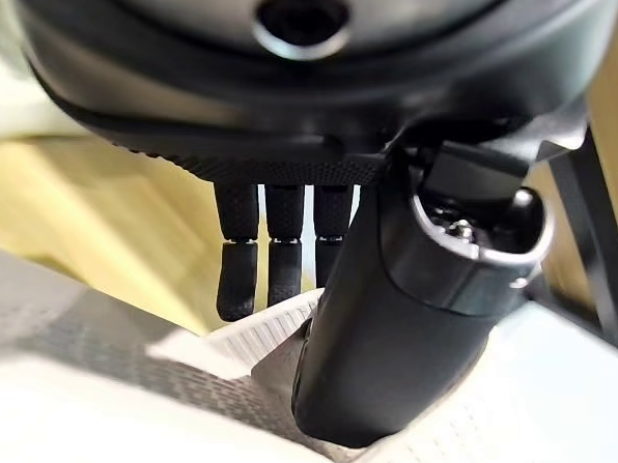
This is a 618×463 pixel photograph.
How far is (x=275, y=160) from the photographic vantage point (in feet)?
0.205

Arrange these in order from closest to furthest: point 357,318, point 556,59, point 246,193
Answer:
point 556,59, point 357,318, point 246,193

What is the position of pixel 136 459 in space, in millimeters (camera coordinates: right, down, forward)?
(-31, 40, 55)

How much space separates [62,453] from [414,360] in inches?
2.55

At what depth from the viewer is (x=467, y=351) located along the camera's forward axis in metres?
0.063

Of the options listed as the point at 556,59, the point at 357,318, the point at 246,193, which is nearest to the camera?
the point at 556,59

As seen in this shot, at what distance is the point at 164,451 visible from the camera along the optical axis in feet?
0.192

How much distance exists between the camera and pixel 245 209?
0.141m

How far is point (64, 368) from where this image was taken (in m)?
0.062

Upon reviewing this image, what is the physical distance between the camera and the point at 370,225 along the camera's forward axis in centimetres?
6.1

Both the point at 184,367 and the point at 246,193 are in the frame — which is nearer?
the point at 184,367

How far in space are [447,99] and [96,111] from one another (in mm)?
59

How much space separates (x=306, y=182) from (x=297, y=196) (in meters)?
0.066

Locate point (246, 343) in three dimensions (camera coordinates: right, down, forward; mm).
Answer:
(-21, 38, 107)

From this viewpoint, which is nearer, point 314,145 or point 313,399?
point 314,145

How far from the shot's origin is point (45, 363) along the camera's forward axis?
2.40 inches

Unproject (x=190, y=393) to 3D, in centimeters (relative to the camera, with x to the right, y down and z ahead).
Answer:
(-2.8, 3.9, 7.5)

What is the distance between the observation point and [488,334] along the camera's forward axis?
0.204ft

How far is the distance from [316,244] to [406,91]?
0.112 metres

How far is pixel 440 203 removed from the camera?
0.191ft

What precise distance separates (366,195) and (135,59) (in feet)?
0.146

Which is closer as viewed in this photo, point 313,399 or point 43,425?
point 43,425

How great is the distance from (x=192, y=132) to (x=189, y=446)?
61 millimetres
